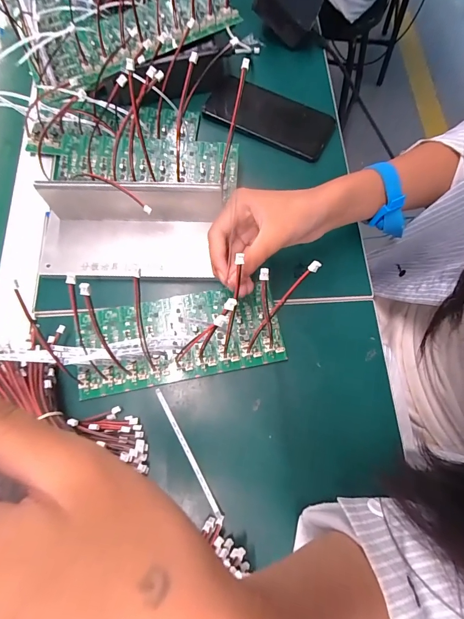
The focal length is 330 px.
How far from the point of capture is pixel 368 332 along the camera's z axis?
33.8cm

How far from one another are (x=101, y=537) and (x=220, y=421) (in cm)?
23.2

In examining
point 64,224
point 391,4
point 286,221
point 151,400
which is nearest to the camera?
point 286,221

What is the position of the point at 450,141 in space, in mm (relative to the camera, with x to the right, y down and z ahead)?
(215, -166, 328)

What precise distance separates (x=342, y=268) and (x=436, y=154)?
142 mm

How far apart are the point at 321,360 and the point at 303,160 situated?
240 millimetres

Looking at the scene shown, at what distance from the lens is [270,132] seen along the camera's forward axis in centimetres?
40.2

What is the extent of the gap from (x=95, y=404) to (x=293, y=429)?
0.184 m

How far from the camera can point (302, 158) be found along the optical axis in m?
0.399

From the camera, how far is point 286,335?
0.333 m

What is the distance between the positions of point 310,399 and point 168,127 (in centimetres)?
35.2

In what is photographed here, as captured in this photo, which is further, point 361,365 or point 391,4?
point 391,4

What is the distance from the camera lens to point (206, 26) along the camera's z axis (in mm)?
385

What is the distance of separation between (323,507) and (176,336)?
0.632ft

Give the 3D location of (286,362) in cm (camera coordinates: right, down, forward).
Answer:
(5.3, 5.2, 32.5)

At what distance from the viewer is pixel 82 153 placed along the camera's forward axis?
1.216 ft

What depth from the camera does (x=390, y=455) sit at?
11.14 inches

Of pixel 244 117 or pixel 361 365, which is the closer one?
pixel 361 365

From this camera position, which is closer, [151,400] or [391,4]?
[151,400]

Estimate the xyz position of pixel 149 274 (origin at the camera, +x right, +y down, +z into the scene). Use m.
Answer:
(-0.084, -0.036, 0.342)

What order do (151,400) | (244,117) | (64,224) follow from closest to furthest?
(151,400) < (64,224) < (244,117)

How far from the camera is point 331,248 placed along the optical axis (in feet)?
1.145

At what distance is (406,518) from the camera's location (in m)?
0.217
